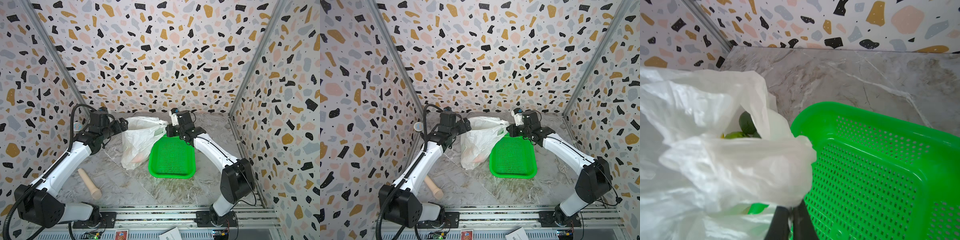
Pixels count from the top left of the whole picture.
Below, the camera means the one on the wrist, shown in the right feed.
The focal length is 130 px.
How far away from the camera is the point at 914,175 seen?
0.248m

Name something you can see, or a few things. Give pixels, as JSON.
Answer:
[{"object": "light green fruit", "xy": [735, 135]}, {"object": "dark avocado", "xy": [747, 122]}]

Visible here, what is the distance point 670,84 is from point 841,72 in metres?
0.377

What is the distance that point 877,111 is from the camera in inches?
12.31

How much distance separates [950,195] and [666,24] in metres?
0.866

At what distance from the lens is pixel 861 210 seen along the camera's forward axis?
25.0 centimetres

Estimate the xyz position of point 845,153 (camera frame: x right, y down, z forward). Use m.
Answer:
(0.096, 0.067, 0.296)

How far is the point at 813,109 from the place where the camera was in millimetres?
264

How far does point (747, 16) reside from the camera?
46.3 centimetres

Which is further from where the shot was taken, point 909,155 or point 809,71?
point 809,71

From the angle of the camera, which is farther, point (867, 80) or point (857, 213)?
point (867, 80)

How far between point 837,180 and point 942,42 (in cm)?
37.3

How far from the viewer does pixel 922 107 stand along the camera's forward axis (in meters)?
0.289

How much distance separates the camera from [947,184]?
0.216 m

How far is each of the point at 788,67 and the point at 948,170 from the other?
42.2 cm

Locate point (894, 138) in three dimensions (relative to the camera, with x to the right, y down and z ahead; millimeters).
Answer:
(148, 27, 222)

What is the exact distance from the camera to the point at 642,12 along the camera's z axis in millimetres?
404

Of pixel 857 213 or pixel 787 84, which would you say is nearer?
pixel 857 213
